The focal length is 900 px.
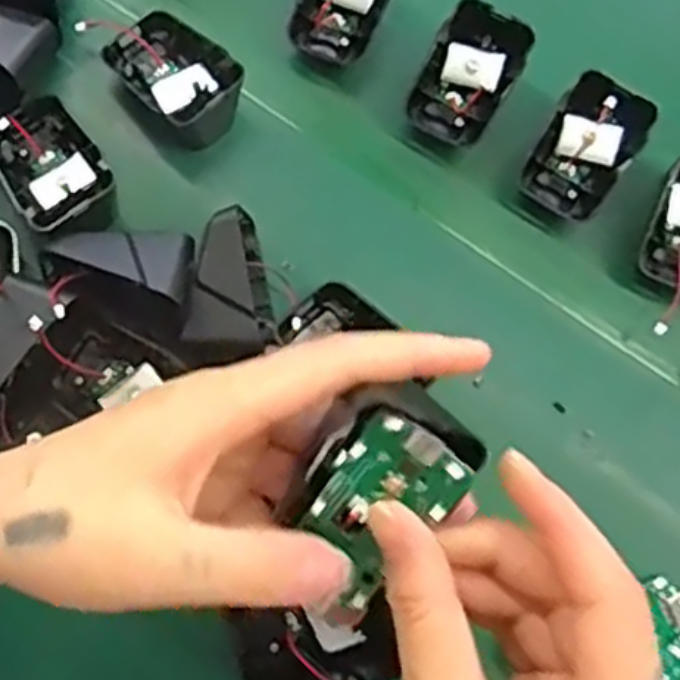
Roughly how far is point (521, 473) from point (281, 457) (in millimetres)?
83

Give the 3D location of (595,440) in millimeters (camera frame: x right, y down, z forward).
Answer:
(117, 44, 443)

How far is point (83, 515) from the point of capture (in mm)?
254

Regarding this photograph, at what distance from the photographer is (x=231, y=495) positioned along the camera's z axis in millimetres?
304

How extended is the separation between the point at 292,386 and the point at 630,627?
0.106 metres

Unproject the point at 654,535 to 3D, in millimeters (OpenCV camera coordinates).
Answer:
(137, 83, 430)

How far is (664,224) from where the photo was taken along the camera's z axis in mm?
450

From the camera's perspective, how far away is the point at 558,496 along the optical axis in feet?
0.847

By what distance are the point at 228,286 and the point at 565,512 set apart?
0.190 m

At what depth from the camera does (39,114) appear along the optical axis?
1.379 feet

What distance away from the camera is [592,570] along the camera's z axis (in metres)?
0.250

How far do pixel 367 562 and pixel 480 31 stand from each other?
27.6 centimetres

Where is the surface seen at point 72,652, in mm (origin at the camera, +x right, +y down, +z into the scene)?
(-116, 132, 406)

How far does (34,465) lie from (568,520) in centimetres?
15.1

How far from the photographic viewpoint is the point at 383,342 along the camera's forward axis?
0.275 meters

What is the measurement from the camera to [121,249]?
0.391m

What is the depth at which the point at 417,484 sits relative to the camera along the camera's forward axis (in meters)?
0.271
